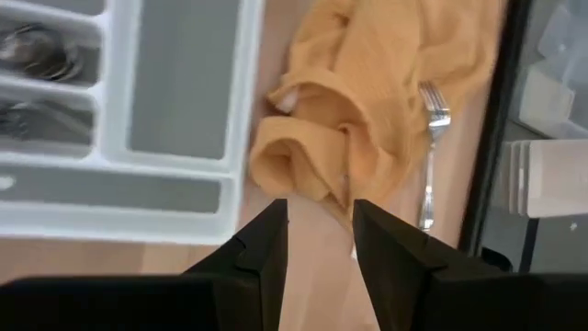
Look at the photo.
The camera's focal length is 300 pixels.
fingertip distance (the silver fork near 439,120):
304 millimeters
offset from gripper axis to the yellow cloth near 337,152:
34 millimeters right, then 33 millimeters down
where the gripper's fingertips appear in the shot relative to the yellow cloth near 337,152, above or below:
below
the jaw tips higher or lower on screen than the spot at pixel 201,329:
higher
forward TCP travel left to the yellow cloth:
179 millimeters
